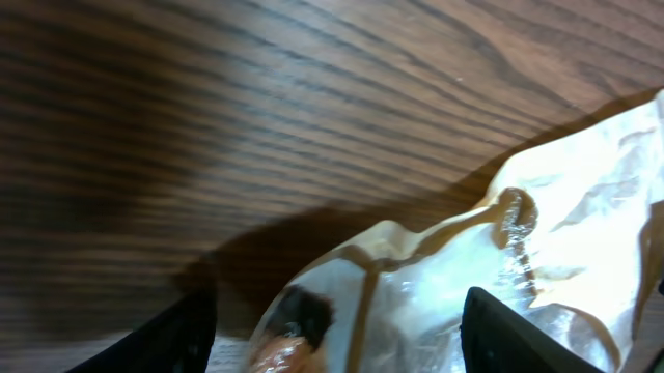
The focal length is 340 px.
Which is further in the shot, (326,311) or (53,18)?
(326,311)

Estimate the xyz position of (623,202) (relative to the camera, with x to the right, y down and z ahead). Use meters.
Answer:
(0.118, 0.006, 0.135)

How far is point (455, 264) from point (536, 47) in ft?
0.262

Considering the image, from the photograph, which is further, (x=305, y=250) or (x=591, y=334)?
(x=591, y=334)

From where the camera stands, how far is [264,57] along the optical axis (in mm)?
84

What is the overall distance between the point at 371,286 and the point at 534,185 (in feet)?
0.242

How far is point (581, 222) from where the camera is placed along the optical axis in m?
0.129

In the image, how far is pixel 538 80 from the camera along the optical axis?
12.0 cm

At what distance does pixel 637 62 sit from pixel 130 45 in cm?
18.1

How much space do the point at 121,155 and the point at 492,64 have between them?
112 mm

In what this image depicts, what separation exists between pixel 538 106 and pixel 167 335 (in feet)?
0.451

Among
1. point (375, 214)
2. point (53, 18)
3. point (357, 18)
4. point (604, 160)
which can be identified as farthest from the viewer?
point (604, 160)

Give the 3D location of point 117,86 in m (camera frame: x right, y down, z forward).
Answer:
(-0.048, -0.023, 0.074)

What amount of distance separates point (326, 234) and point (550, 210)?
0.280ft

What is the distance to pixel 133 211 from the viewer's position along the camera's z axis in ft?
0.273

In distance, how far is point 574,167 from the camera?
12.8cm

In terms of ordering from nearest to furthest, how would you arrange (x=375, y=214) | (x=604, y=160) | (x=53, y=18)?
(x=53, y=18), (x=375, y=214), (x=604, y=160)

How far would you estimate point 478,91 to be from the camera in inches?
4.39

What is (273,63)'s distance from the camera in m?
0.085

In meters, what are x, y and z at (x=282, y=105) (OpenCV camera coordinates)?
(-0.013, -0.022, 0.089)

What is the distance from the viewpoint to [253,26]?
8.1cm

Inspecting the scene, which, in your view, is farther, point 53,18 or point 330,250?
point 330,250

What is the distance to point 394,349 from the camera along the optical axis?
103 mm
